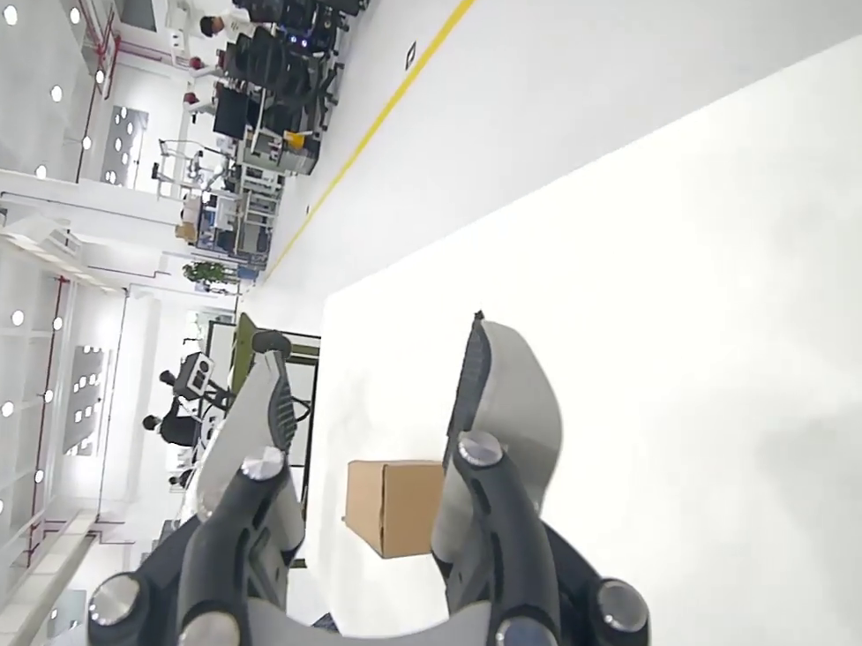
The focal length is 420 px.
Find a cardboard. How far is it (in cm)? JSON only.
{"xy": [393, 498], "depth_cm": 38.4}
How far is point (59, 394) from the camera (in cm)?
564.8
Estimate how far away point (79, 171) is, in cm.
540.3
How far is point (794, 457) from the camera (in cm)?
16.9
